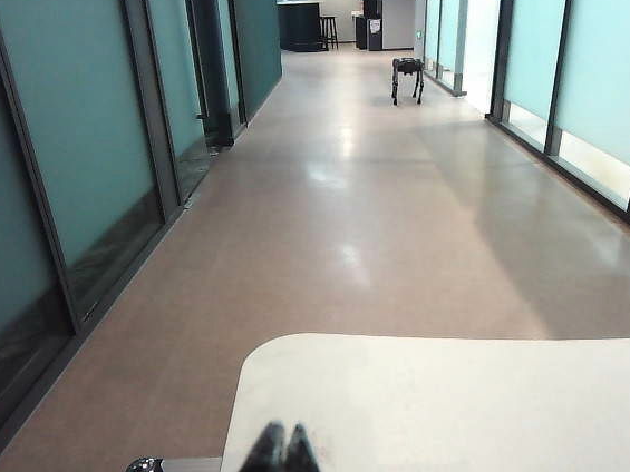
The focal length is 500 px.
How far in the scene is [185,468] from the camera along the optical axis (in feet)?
1.753

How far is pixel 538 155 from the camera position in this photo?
11.033 ft

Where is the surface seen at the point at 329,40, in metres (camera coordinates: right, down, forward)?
(0.195, -2.590, 6.756)

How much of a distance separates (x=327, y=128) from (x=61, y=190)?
2.874 m

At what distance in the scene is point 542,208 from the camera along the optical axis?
266.1 cm

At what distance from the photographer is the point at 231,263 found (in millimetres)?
2287

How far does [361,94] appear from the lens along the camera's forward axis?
5.262 metres

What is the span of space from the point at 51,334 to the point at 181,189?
1433 millimetres

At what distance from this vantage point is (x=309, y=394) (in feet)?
1.204

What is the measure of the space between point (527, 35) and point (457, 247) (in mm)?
1882

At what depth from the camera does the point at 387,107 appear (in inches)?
189.60

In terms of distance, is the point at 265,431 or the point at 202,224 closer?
the point at 265,431

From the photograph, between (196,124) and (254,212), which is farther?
(196,124)

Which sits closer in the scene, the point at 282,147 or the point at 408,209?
the point at 408,209

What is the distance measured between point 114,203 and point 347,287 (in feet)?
3.533

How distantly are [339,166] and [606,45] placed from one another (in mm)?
1685

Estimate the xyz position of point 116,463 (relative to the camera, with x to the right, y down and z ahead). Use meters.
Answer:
(-0.505, 0.582, 1.311)

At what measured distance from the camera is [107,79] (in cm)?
224.6

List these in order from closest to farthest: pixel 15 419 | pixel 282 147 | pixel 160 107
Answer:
pixel 15 419, pixel 160 107, pixel 282 147

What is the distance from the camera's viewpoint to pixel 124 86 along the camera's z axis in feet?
7.908

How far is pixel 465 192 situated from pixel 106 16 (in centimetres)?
203.1

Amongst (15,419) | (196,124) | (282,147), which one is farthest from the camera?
(282,147)

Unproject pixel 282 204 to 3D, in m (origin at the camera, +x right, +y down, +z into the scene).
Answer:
(-0.185, -0.182, 2.908)
